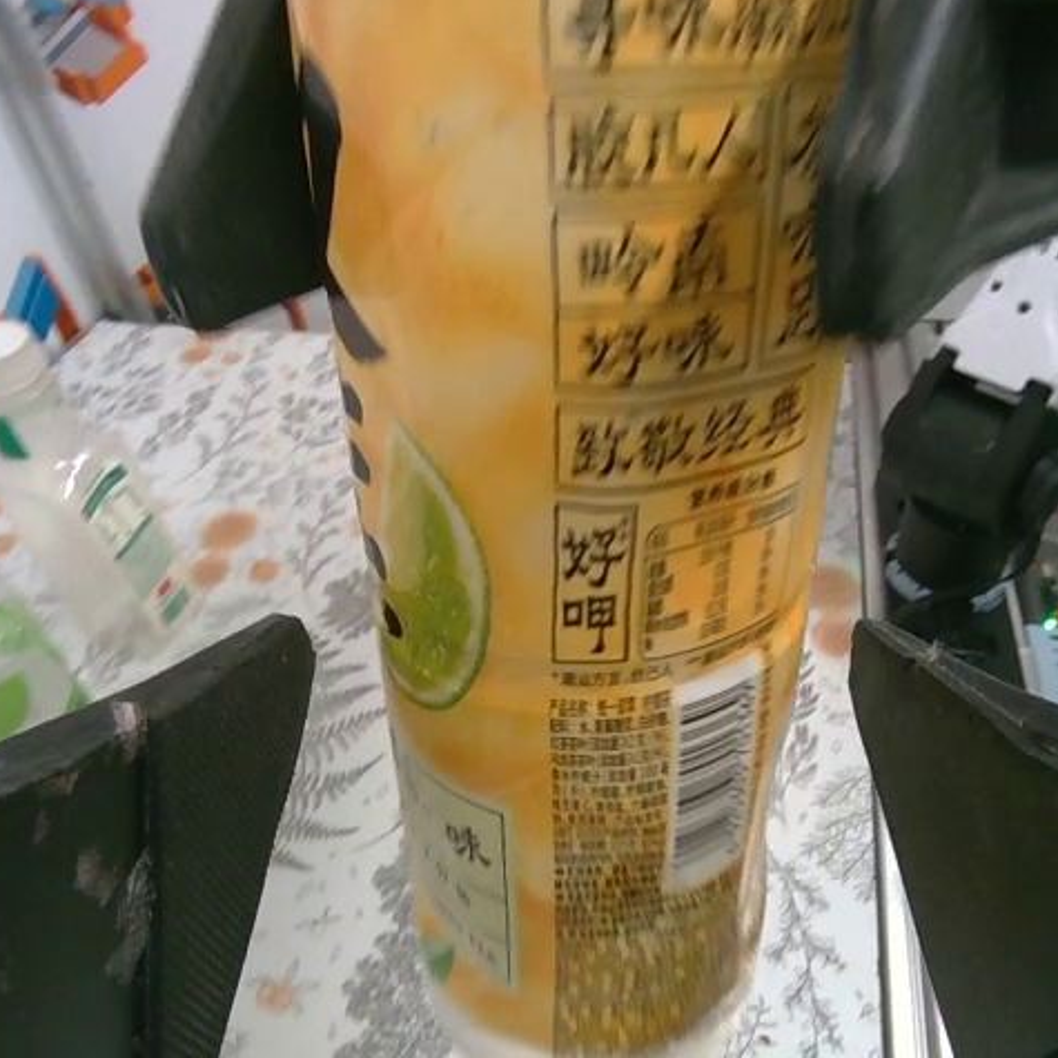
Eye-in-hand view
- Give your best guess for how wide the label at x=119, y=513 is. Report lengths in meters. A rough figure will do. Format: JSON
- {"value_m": 0.03}
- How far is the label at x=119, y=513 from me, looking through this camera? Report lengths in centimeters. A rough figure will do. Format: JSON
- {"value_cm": 48}
